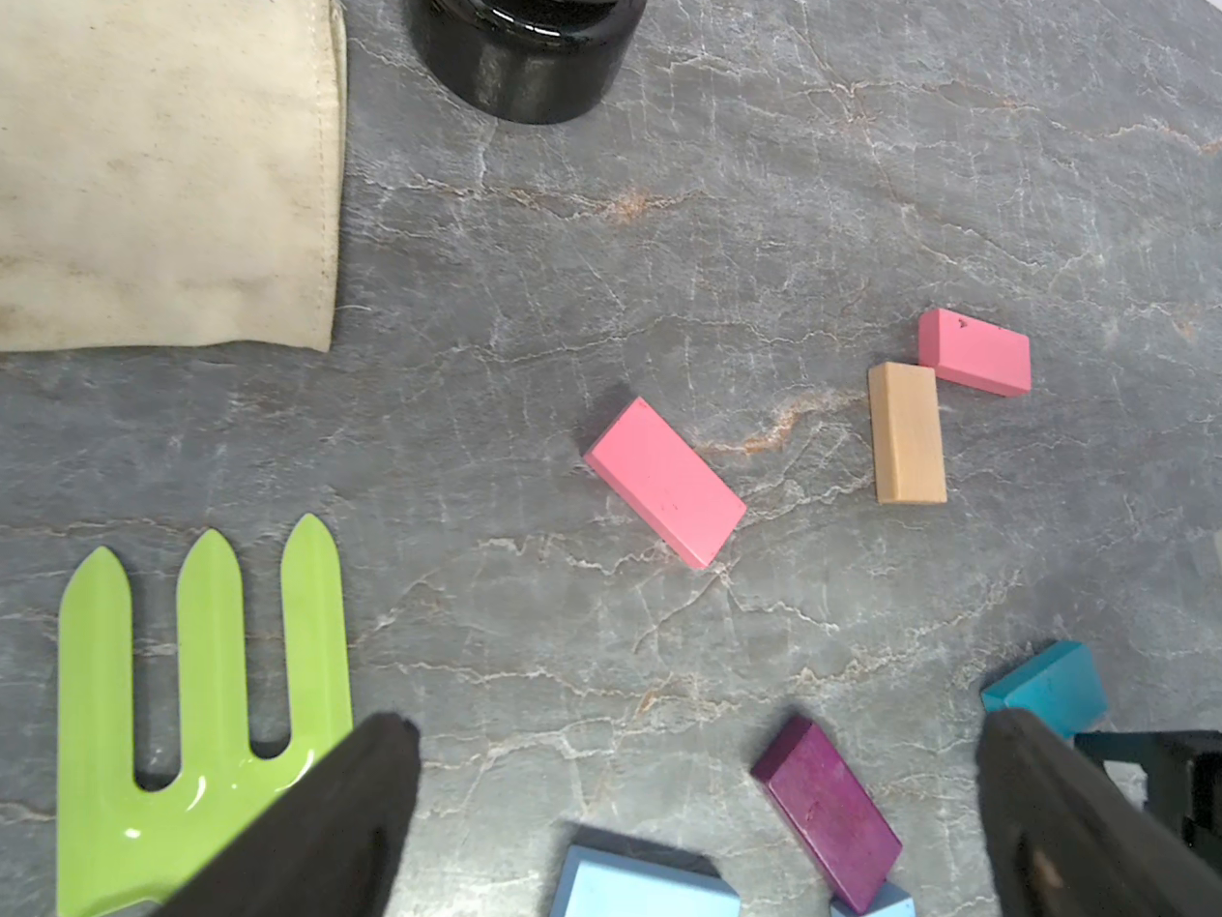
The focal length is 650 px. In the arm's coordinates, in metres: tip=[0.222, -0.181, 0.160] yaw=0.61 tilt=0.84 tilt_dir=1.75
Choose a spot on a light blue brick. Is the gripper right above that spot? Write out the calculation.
Light blue brick: at (634, 911)
Where the gripper would land: (503, 647)
Error right in the picture ~ 0.044 m
Error up in the picture ~ -0.076 m
Picture right, in the arm's axes = (cos(yaw), sin(yaw)) = (cos(0.61), sin(0.61)) = (0.820, 0.573)
Picture up, in the arm's axes = (-sin(yaw), cos(yaw)) = (-0.573, 0.820)
Move = error right * picture right + error up * picture up = 0.044 * (0.820, 0.573) + (-0.076) * (-0.573, 0.820) = (0.080, -0.037) m
New position = tip + move = (0.222, -0.181) + (0.080, -0.037) = (0.302, -0.218) m
Length of the move = sqrt(0.080**2 + (-0.037)**2) = 0.088 m
Lined up (within 0.02 m)? 0.088 >= 0.02, so no
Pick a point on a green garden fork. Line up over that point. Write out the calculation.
Green garden fork: at (138, 839)
Where the gripper would land: (503, 647)
Error right in the picture ~ -0.094 m
Error up in the picture ~ -0.042 m
Picture right, in the arm's axes = (cos(yaw), sin(yaw)) = (cos(0.61), sin(0.61)) = (0.820, 0.573)
Picture up, in the arm's axes = (-sin(yaw), cos(yaw)) = (-0.573, 0.820)
Move = error right * picture right + error up * picture up = -0.094 * (0.820, 0.573) + (-0.042) * (-0.573, 0.820) = (-0.053, -0.088) m
New position = tip + move = (0.222, -0.181) + (-0.053, -0.088) = (0.169, -0.269) m
Length of the move = sqrt((-0.053)**2 + (-0.088)**2) = 0.103 m
Lined up already (within 0.02 m)? 0.103 >= 0.02, so no
